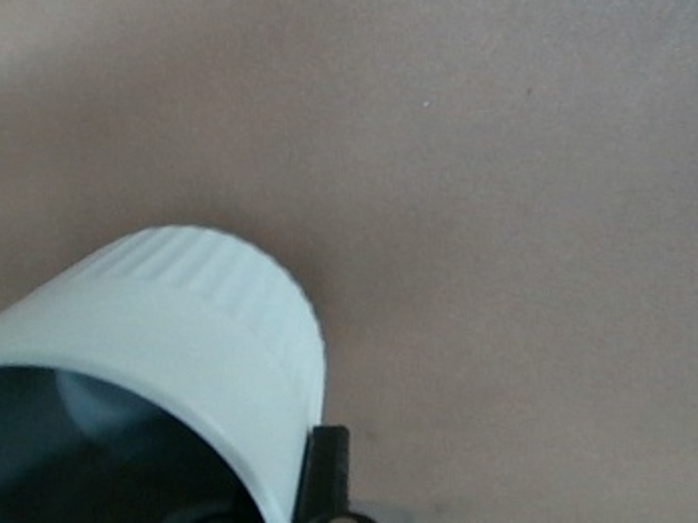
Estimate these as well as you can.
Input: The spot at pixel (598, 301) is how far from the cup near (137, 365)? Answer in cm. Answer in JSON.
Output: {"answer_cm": 13.8}
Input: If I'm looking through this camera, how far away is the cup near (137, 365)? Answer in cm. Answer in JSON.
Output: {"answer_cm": 12.5}
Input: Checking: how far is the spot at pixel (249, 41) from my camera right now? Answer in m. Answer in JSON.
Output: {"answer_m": 0.207}
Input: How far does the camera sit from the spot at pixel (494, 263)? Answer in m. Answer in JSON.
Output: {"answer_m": 0.217}
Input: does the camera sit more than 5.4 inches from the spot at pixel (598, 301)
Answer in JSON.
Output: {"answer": true}
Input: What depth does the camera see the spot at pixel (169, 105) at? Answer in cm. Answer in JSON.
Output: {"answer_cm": 21.2}
